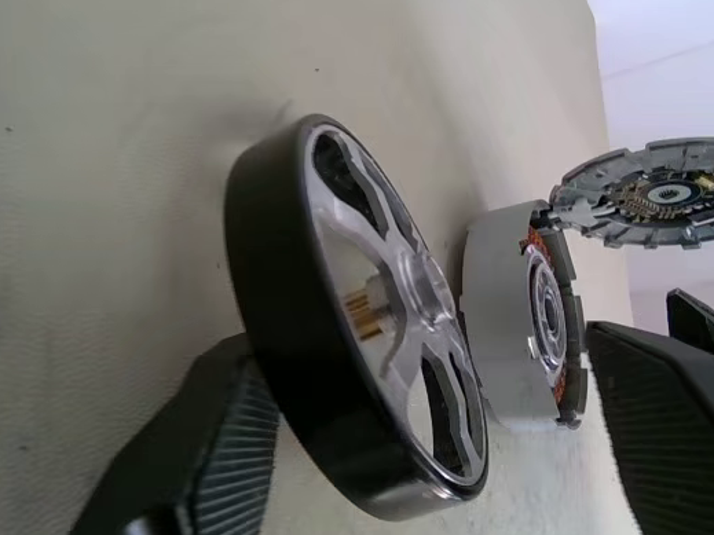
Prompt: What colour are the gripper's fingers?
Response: Black

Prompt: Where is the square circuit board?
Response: It's round, at the upper right.

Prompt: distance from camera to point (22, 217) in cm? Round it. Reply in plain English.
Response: 8 cm.

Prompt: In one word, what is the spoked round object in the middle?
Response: Wheel

